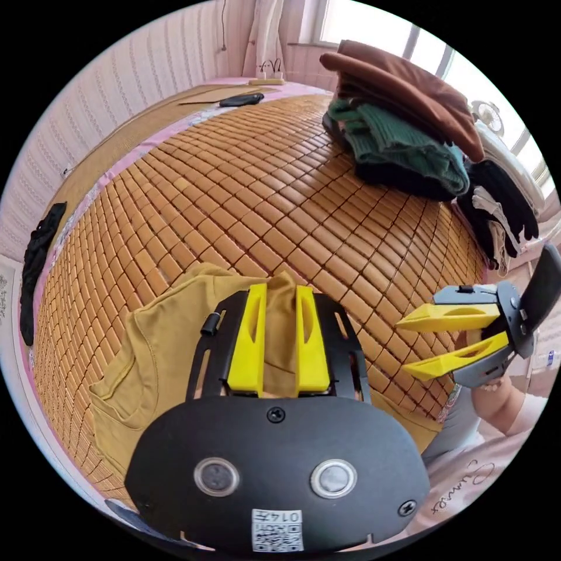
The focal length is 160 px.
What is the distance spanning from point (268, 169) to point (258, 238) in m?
0.159

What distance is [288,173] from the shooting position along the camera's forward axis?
264mm

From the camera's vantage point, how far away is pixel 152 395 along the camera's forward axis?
15.4cm

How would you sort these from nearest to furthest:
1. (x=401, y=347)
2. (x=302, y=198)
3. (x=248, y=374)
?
(x=248, y=374) → (x=401, y=347) → (x=302, y=198)

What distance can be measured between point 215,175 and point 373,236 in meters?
0.299

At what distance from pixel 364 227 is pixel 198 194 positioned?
0.287 m

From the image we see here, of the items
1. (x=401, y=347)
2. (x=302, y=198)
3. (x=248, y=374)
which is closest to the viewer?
(x=248, y=374)

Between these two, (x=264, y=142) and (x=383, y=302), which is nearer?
(x=383, y=302)

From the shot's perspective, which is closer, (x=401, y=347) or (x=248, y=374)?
(x=248, y=374)

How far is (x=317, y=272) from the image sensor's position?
8.39 inches

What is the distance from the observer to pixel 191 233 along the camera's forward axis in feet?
0.718

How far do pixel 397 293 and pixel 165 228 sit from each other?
37.7 cm

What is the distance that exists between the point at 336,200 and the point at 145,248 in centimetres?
33.2

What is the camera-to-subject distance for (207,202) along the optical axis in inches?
9.22

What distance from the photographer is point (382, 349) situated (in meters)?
0.188

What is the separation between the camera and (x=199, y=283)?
18.9 centimetres

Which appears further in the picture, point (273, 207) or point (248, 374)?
point (273, 207)

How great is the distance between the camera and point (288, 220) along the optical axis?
0.232 meters

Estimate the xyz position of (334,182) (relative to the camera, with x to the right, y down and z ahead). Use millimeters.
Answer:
(99, -197, 265)

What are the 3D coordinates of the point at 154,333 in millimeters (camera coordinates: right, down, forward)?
(-171, 63, 175)

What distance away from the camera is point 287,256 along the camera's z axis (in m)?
0.218

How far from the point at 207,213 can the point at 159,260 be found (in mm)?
105

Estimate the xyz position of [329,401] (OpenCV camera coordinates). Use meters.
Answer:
(0.017, 0.042, 0.049)
